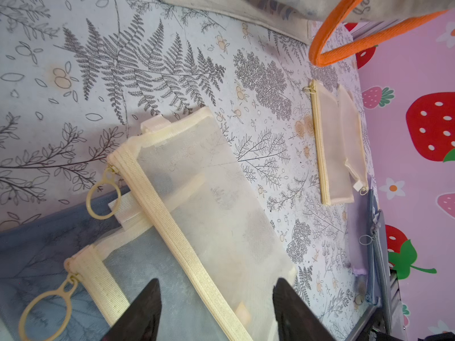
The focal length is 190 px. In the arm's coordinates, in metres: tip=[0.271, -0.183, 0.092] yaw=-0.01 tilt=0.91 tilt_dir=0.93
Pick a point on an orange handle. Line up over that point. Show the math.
Orange handle: at (322, 59)
Going straight down, the gripper lands at: (160, 260)
Gap right in the picture: about 0.165 m
Gap up in the picture: about 0.216 m
Picture right, in the arm's axes = (cos(yaw), sin(yaw)) = (cos(-0.01), sin(-0.01)) = (1.000, -0.010)
Picture up, in the arm's axes = (-sin(yaw), cos(yaw)) = (0.010, 1.000)
Move = gap right * picture right + gap up * picture up = 0.165 * (1.000, -0.010) + 0.216 * (0.010, 1.000) = (0.167, 0.214) m
New position = tip + move = (0.271, -0.183) + (0.167, 0.214) = (0.438, 0.031) m
Distance to move = sqrt(0.167^2 + 0.214^2) = 0.271 m
Lined up to begin with (within 0.02 m)? 0.271 >= 0.02, so no
